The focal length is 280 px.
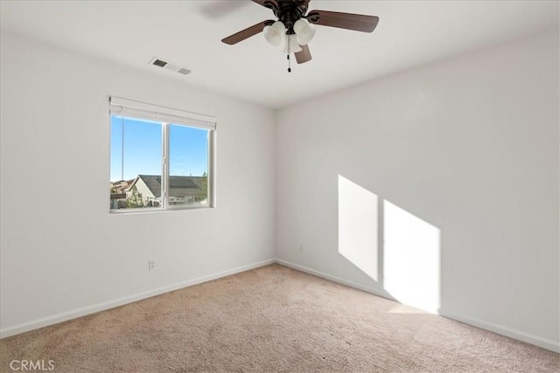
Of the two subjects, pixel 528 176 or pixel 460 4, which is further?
pixel 528 176

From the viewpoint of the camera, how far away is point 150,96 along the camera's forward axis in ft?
10.0

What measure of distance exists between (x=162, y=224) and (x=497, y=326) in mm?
3382

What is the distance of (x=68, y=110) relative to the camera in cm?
254

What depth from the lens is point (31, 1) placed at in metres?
1.86

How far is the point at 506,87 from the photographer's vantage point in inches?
91.0

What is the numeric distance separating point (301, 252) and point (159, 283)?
6.20ft

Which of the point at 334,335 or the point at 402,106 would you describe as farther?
the point at 402,106

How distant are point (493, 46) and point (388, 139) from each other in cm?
116

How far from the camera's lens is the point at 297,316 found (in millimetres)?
2621

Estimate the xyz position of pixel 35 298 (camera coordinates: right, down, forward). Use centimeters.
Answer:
(-210, 96, 237)

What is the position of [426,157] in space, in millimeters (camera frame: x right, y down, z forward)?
(1460, -288, 2754)

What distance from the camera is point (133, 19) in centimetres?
205

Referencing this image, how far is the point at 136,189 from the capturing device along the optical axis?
308cm

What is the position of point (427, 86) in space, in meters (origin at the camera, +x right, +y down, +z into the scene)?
(1.47, -0.99, 2.75)

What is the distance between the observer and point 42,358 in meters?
1.98

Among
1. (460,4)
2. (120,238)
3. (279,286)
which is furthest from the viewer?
(279,286)

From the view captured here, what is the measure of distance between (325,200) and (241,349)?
6.92ft

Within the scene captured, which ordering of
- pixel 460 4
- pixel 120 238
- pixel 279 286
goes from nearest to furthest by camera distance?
pixel 460 4, pixel 120 238, pixel 279 286

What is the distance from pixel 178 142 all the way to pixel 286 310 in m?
2.32

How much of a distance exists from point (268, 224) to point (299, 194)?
2.41ft

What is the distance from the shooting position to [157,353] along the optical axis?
80.8 inches

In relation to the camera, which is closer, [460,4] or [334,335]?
[460,4]
